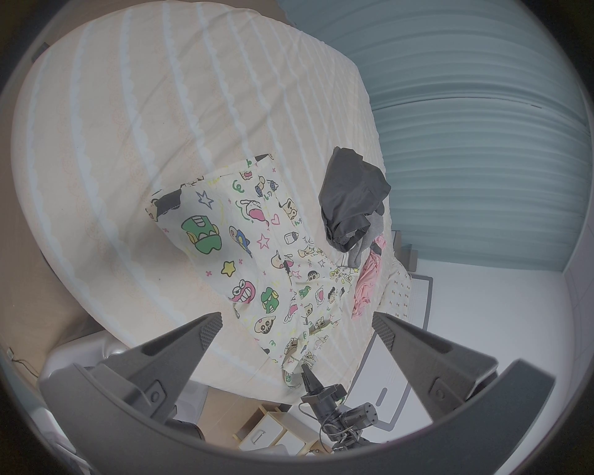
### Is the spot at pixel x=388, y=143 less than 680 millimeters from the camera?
no

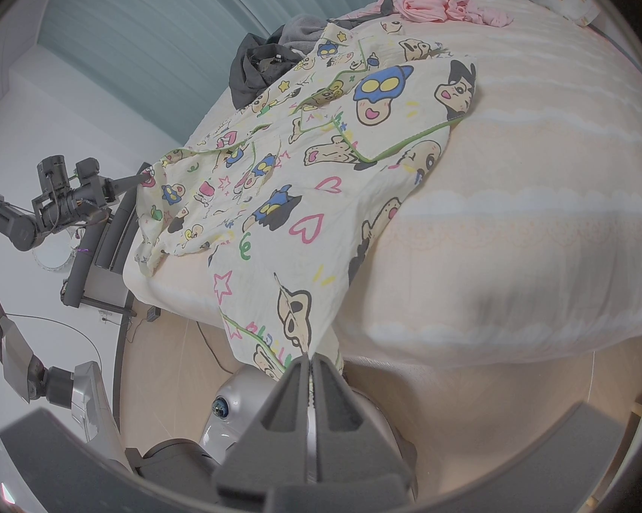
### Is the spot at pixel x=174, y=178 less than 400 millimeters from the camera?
yes

